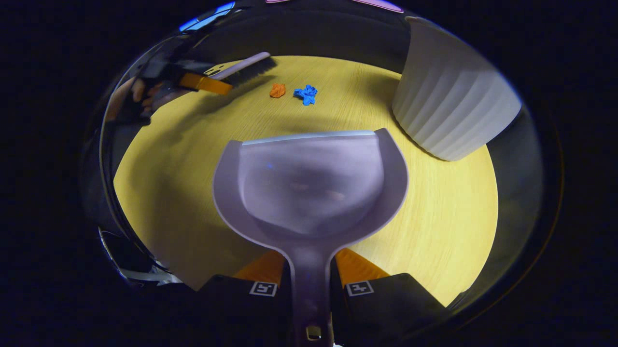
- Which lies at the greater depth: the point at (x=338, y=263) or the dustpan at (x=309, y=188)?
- The dustpan at (x=309, y=188), I'd say.
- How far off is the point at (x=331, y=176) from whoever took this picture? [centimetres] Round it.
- Approximately 18 centimetres.
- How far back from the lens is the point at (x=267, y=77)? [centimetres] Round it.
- I'd say 32 centimetres.
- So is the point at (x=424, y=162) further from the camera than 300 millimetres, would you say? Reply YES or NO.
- NO
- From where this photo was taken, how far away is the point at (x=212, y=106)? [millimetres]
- About 284 millimetres.
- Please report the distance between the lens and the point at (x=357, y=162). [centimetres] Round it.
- 18 centimetres.
